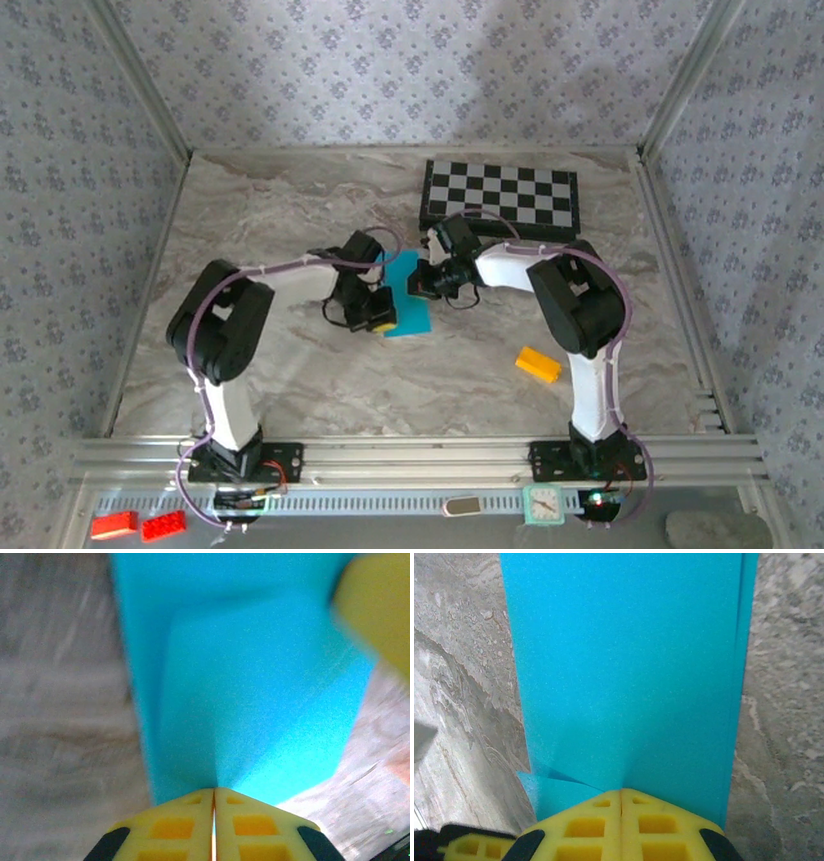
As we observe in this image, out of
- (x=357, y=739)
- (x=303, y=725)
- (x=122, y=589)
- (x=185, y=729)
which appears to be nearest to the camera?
(x=122, y=589)

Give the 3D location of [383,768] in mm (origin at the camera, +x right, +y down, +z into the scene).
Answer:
(121, 42, 171)

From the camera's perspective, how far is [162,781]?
0.253 feet

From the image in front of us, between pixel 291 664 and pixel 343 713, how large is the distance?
48mm

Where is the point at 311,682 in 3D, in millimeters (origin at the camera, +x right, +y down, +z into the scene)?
(36, -9, 88)

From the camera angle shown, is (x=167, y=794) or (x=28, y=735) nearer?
(x=28, y=735)

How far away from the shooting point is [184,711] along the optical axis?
2.67 inches

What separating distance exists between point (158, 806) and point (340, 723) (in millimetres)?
87

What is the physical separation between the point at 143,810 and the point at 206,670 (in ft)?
0.162

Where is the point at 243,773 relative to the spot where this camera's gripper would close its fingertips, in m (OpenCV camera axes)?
(0.012, -0.010, 0.002)

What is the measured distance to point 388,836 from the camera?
0.309 metres

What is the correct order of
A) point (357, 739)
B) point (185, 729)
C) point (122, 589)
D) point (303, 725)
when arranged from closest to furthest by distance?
point (122, 589), point (185, 729), point (303, 725), point (357, 739)

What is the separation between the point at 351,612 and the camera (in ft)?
0.220

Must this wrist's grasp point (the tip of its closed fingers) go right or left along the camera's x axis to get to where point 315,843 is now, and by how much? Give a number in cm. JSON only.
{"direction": "right", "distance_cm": 2.2}

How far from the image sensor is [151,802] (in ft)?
0.262

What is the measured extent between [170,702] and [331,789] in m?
0.124

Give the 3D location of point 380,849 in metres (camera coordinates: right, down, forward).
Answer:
(0.227, 0.187, 0.327)

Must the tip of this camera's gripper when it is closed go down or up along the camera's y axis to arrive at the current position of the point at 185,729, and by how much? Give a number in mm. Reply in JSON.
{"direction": "up", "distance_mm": 29}

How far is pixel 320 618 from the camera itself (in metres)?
0.075

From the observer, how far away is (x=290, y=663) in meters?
0.078

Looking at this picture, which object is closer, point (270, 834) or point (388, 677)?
point (270, 834)

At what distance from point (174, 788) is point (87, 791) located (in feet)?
0.086

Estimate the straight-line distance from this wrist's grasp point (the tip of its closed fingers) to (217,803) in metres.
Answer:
0.019

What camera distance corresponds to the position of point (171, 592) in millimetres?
51

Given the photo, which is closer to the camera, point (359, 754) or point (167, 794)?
point (167, 794)

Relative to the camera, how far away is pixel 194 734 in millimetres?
73
